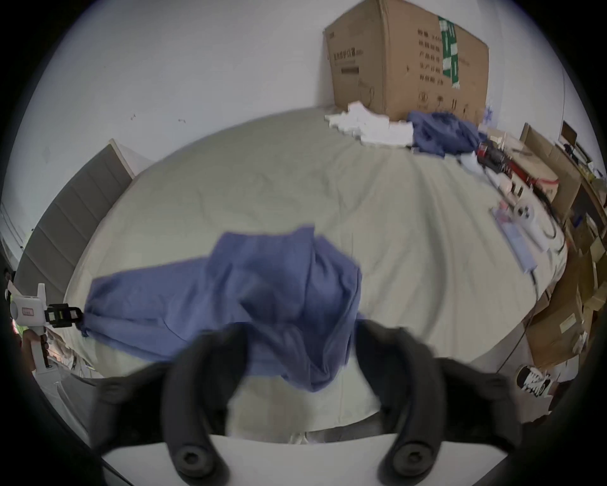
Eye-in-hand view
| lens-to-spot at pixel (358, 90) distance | 52.6 cm |
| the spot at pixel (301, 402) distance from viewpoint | 13.7 cm |
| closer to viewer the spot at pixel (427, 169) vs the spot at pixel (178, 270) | the spot at pixel (178, 270) |
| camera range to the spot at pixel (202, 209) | 34.8 cm |
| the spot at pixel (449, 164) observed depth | 33.3 cm |
